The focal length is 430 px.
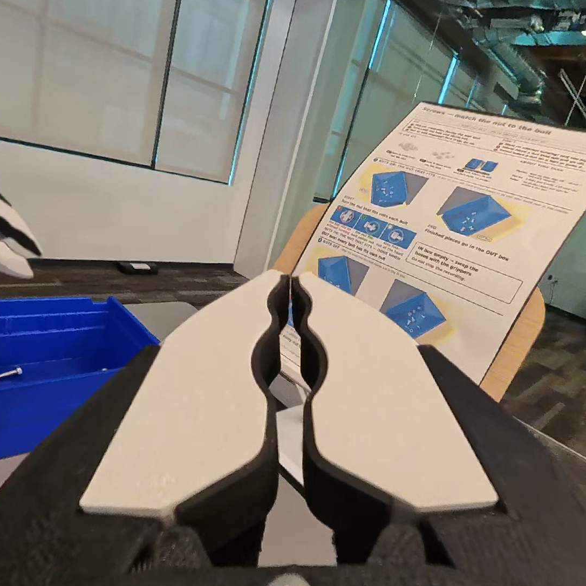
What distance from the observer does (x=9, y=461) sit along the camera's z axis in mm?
475

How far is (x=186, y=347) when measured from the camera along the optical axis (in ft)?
0.31

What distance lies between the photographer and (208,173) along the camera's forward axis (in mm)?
3579

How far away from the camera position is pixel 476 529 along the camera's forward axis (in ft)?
0.20

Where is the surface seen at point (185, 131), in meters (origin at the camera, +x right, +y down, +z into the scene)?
(-0.814, -1.223, 3.327)

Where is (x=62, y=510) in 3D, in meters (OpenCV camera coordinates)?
(-0.034, 0.032, 0.063)

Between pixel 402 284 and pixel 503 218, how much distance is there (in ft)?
0.43

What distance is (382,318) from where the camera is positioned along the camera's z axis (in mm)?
105

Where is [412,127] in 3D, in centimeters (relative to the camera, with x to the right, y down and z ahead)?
(17.2, -23.8, 63.0)

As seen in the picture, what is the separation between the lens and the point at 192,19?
3.07 m

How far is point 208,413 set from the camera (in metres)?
0.08

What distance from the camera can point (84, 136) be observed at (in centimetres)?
286.9

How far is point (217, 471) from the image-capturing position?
69mm
